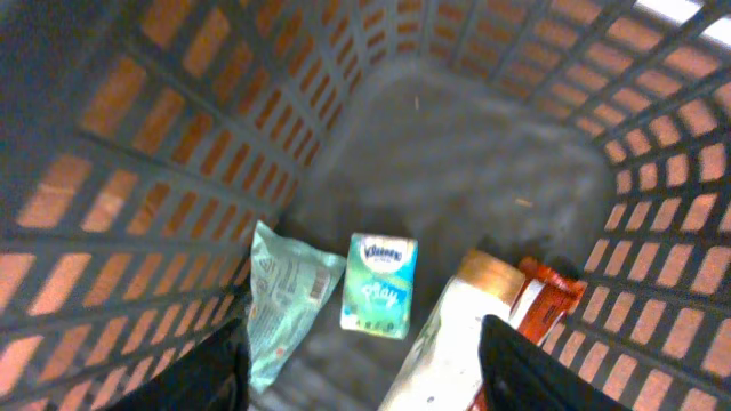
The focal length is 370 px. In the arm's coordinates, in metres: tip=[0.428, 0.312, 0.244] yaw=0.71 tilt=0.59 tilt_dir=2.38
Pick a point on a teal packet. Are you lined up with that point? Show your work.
Teal packet: pixel (382, 256)
Spot straight below the gripper: (381, 283)
Gap right in the image: about 0.001 m
Gap up in the image: about 0.021 m
Image right, in the arm's axes = (cos(yaw), sin(yaw)) = (cos(0.71), sin(0.71)) = (0.758, 0.652)
Image up, in the arm's axes = (-sin(yaw), cos(yaw)) = (-0.652, 0.758)
Move = gap right * image right + gap up * image up = 0.001 * (0.758, 0.652) + 0.021 * (-0.652, 0.758) = (-0.013, 0.017) m
Target = tip + move = (0.428, 0.312) + (-0.013, 0.017) = (0.415, 0.329) m
Distance to move = sqrt((-0.013)^2 + 0.017^2) = 0.021 m
Lined up (within 0.02 m)? 0.021 >= 0.02, so no
